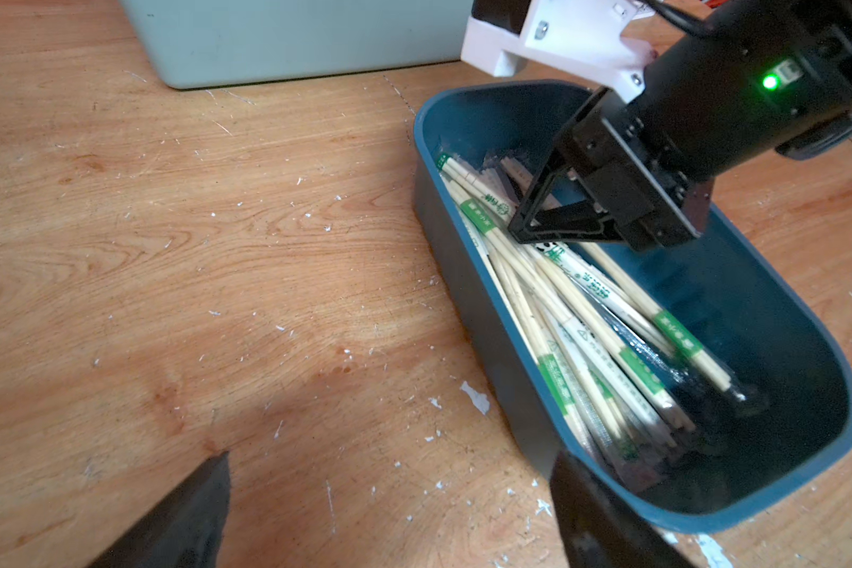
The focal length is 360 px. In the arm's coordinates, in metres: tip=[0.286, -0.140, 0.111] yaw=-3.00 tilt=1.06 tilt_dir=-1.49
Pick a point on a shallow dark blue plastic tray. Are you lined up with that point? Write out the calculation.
Shallow dark blue plastic tray: at (709, 280)
Going straight down, the gripper lands at: (364, 495)
Error right in the image ≈ 0.208 m
Error up in the image ≈ 0.108 m
Image right, in the arm's axes = (cos(yaw), sin(yaw)) = (cos(-3.00), sin(-3.00)) = (-0.990, -0.141)
Image up, in the arm's axes = (-sin(yaw), cos(yaw)) = (0.141, -0.990)
Move = error right × image right + error up × image up = 0.208 × (-0.990, -0.141) + 0.108 × (0.141, -0.990) = (-0.191, -0.136) m
Target = tip + move = (0.286, -0.140) + (-0.191, -0.136) = (0.095, -0.276) m
Distance to move = √((-0.191)² + (-0.136)²) = 0.234 m
Lined up (within 0.02 m)? 0.234 ≥ 0.02, so no
